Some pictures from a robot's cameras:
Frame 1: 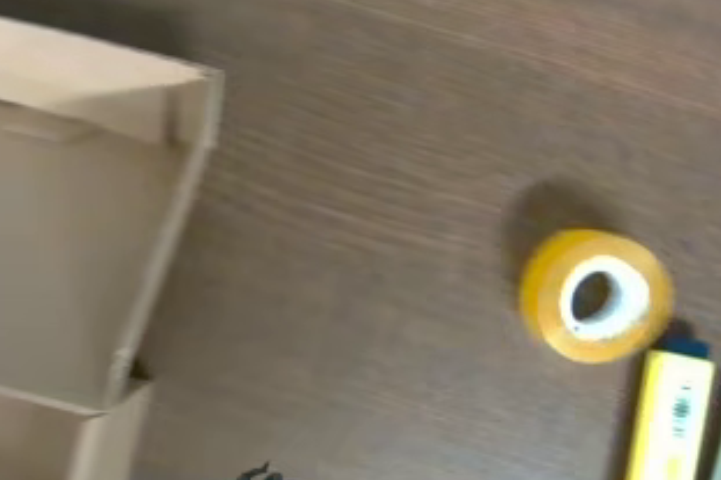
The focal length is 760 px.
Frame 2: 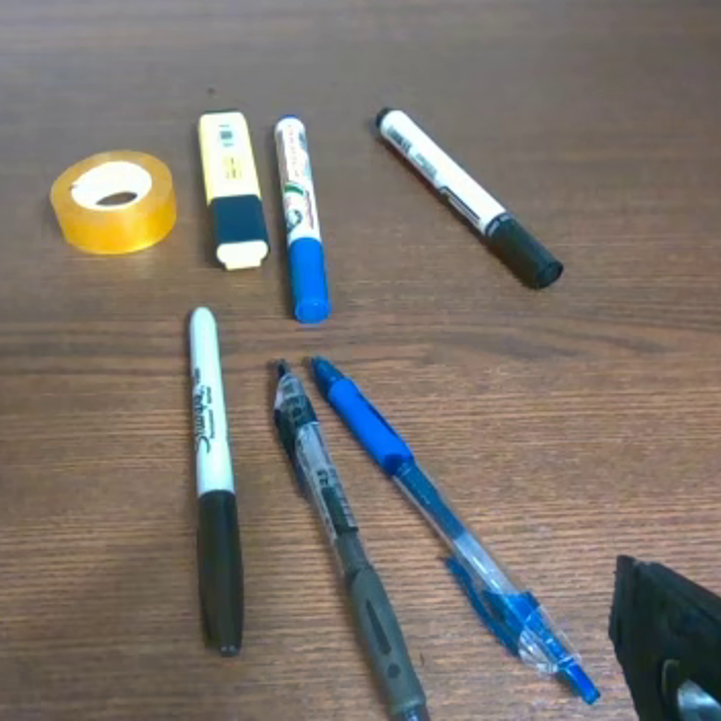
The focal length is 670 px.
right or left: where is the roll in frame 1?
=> Right.
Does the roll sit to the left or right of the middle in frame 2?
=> Left.
